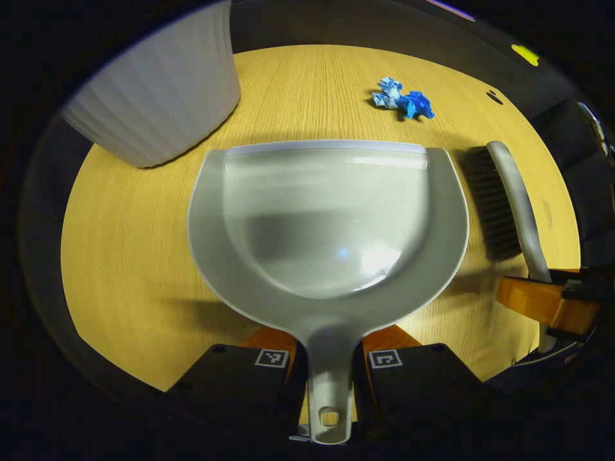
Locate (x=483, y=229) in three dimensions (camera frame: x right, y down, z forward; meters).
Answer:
(0.185, -0.002, 0.158)

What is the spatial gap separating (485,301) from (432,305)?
0.076 m

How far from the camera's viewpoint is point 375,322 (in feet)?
0.336

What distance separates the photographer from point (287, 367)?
6.8cm

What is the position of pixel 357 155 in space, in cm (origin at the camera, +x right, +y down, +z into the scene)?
(3.9, -6.9, 15.2)

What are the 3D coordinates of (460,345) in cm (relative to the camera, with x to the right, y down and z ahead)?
(15.0, 13.3, 13.1)

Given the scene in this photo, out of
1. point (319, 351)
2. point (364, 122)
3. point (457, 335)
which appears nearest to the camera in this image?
point (319, 351)

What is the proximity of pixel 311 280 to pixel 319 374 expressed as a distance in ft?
0.251

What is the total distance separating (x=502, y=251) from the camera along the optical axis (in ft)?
0.467

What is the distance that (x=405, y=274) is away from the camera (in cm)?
13.4

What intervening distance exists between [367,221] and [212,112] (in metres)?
0.199

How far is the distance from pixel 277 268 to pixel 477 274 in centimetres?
19.2

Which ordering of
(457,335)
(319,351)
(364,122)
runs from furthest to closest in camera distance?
(364,122), (457,335), (319,351)

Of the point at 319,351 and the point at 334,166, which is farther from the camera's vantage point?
the point at 334,166

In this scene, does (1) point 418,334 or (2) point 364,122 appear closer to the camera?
(1) point 418,334

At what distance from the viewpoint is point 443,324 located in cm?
13.9

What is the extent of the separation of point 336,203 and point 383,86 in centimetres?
18.5

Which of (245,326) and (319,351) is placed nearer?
(319,351)

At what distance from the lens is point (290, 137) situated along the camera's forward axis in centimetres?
18.9

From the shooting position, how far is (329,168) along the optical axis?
0.157 m

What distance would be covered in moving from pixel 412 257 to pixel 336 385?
11.6 cm

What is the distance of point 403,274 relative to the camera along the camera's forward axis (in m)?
0.135

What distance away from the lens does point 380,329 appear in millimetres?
97
